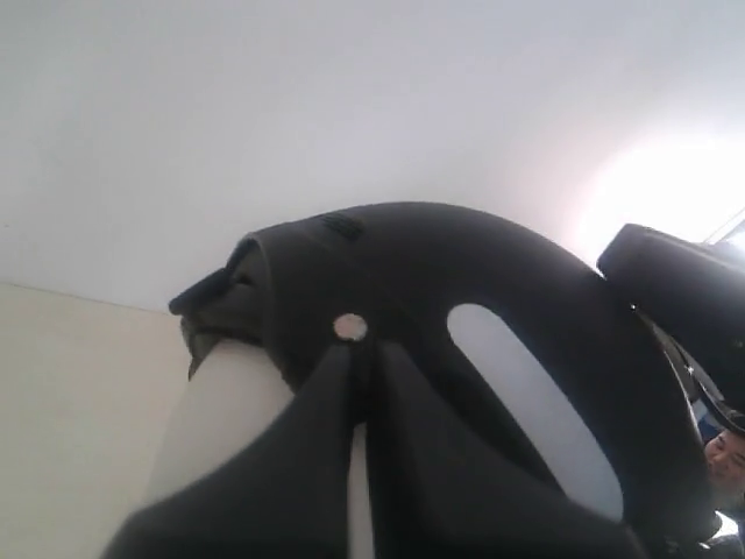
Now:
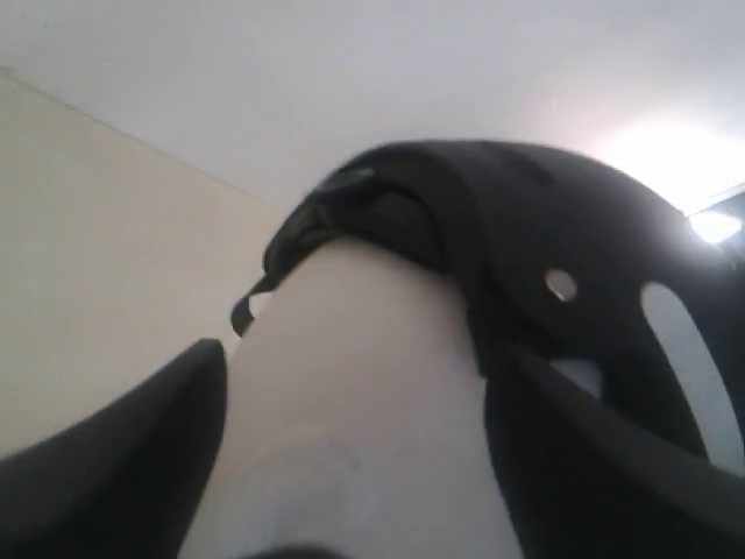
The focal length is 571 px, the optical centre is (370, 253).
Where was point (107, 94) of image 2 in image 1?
[92, 274]
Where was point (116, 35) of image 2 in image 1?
[86, 220]
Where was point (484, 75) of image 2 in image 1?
[438, 166]
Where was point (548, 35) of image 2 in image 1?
[485, 117]
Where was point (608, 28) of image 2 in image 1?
[540, 96]
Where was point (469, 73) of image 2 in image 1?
[423, 169]
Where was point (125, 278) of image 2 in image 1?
[125, 443]
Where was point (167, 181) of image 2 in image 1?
[165, 339]
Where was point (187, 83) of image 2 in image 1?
[162, 245]
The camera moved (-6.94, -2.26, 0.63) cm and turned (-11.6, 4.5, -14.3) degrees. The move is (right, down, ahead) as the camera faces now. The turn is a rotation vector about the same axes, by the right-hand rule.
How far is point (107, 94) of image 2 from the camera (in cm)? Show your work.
Match in image 1: (92, 274)
Lens distortion: small
Corrected for the turn = (92, 274) rotated by (11.6, -4.5, 14.3) degrees = (45, 76)
Parallax in x = 45 - 107 = -62 px
Pixels from centre = 45 - 370 = -325 px
Depth = (focal length * move right - pixels from centre * move ahead) / parallax = (571 * (-6.94) - (-325) * 0.63) / (-62) = (-3962.74 - (-204.75)) / (-62) = -3757.99 / (-62) = 60.6 cm
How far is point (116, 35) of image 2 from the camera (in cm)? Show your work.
Match in image 1: (86, 220)
Lens distortion: small
Corrected for the turn = (86, 220) rotated by (11.6, -4.5, 14.3) degrees = (47, 15)
Parallax in x = 47 - 116 = -69 px
Pixels from centre = 47 - 370 = -323 px
Depth = (focal length * move right - pixels from centre * move ahead) / parallax = (571 * (-6.94) - (-323) * 0.63) / (-69) = (-3962.74 - (-203.49)) / (-69) = -3759.25 / (-69) = 54.5 cm
